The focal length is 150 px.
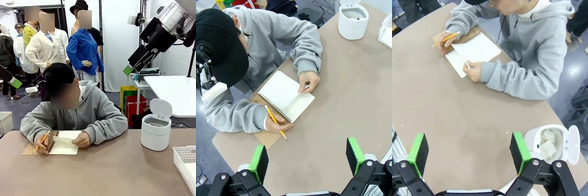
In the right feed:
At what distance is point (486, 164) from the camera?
0.52 meters

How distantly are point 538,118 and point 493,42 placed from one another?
397 millimetres

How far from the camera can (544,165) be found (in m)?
0.10

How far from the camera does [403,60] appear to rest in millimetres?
625

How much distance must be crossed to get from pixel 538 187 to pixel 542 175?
527 mm

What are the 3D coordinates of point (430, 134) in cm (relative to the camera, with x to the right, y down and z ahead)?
(-23.3, 14.4, 54.2)

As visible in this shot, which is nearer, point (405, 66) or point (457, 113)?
point (457, 113)

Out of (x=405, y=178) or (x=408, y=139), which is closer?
(x=405, y=178)

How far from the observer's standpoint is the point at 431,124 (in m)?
0.55

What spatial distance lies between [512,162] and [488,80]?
0.33 meters

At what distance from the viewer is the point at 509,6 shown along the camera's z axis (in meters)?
0.41

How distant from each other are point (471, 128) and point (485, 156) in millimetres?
120

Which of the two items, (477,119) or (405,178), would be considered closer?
(405,178)

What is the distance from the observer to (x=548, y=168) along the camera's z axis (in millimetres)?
103

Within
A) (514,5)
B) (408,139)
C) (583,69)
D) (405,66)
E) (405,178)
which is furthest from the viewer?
(583,69)

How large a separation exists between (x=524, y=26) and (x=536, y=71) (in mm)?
207

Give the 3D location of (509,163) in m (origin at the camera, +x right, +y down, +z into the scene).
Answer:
(0.076, 0.247, 0.526)

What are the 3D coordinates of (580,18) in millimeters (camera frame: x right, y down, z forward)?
(1083, -936, 1340)

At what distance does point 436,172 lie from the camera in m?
0.50

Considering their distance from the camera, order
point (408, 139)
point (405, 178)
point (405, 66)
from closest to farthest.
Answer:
point (405, 178) < point (408, 139) < point (405, 66)

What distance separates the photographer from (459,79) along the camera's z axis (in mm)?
607

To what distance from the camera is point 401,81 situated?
59.5 cm

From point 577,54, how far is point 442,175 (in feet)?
6.84
